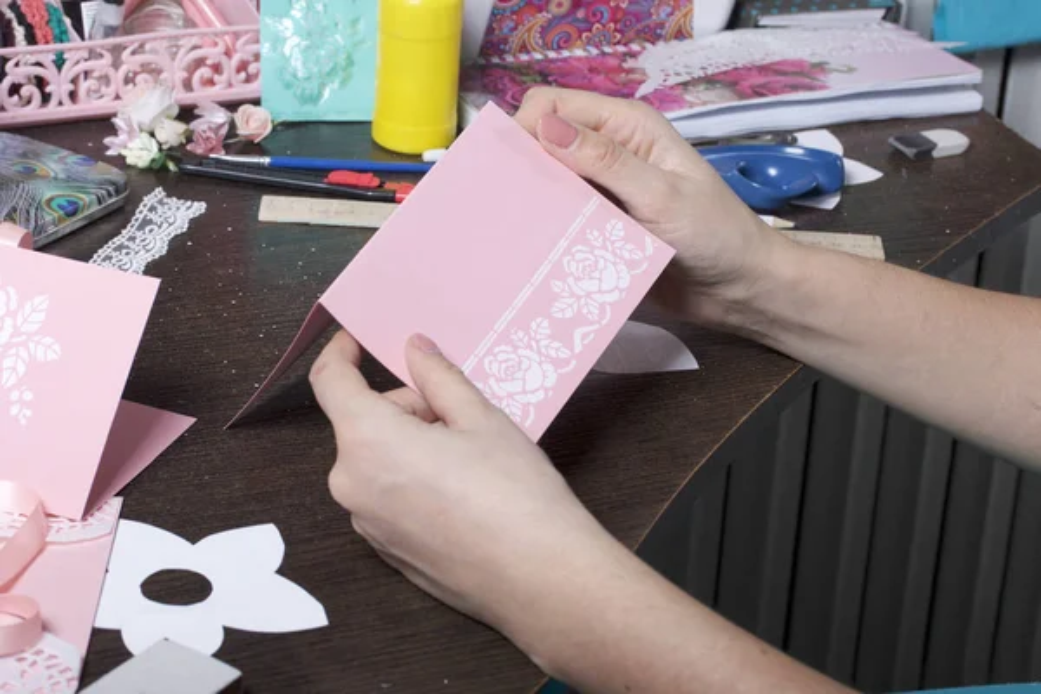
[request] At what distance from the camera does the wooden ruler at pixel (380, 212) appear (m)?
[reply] about 1.018 metres
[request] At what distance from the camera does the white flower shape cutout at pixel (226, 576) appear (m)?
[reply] about 0.786 metres
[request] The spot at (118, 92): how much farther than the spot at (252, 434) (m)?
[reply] about 0.230 metres
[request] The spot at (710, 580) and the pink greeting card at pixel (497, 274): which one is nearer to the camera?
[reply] the pink greeting card at pixel (497, 274)
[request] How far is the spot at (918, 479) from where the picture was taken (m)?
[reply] about 1.465 metres
